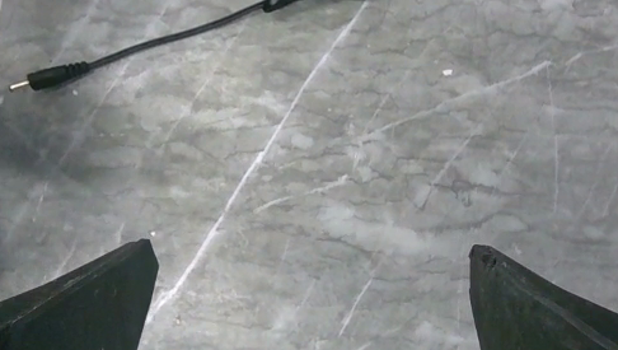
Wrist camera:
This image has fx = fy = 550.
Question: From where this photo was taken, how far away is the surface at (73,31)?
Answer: 26.2cm

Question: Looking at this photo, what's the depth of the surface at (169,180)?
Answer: 26.4cm

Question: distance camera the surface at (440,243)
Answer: 25.7cm

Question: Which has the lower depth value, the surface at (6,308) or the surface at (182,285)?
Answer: the surface at (6,308)

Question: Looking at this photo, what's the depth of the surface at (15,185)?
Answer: 26.9cm

